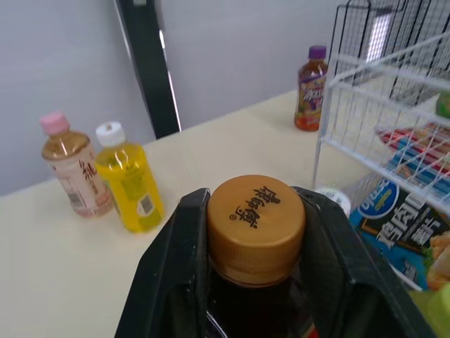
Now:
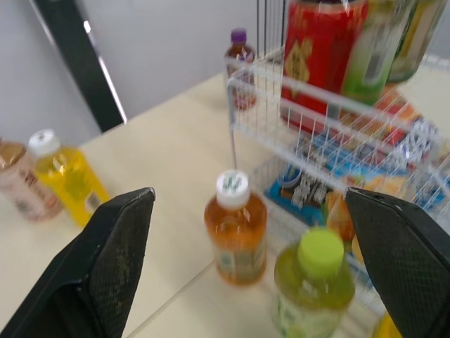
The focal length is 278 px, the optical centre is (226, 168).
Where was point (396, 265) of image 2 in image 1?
on the gripper
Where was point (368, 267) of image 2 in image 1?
on the gripper
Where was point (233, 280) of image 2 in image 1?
hidden
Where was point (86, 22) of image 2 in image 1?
[161, 31]
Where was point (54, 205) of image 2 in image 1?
[105, 202]
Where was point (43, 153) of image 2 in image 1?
[107, 145]
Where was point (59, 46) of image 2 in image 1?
[132, 51]
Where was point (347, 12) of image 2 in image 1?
out of view
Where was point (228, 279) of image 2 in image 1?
hidden
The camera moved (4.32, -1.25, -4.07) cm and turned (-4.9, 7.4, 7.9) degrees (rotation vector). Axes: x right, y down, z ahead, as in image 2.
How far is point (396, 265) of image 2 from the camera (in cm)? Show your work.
In image 1: it moves with the camera, so can't triangulate
Estimated depth ≈ 7.3 cm
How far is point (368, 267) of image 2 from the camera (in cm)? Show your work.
In image 1: it moves with the camera, so can't triangulate
Estimated depth ≈ 8.7 cm
